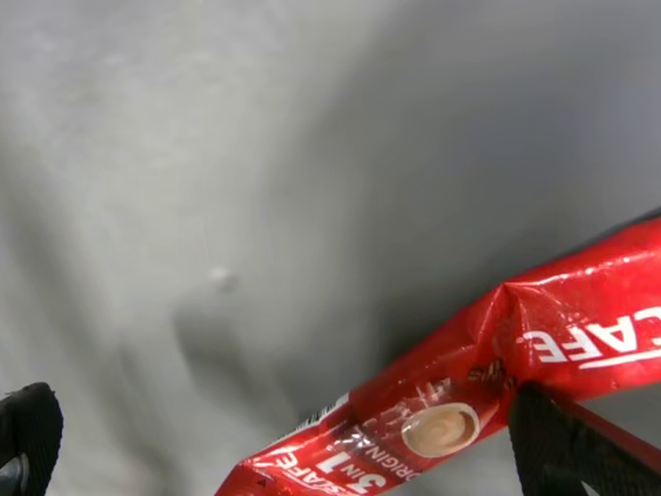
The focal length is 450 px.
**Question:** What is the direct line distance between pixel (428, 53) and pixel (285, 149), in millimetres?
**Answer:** 31

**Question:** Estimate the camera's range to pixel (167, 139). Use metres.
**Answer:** 0.092

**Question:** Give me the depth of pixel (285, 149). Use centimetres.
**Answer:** 8.8

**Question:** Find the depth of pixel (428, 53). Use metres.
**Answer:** 0.076

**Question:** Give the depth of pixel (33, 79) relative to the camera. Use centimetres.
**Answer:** 9.2

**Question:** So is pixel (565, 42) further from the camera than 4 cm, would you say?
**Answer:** yes

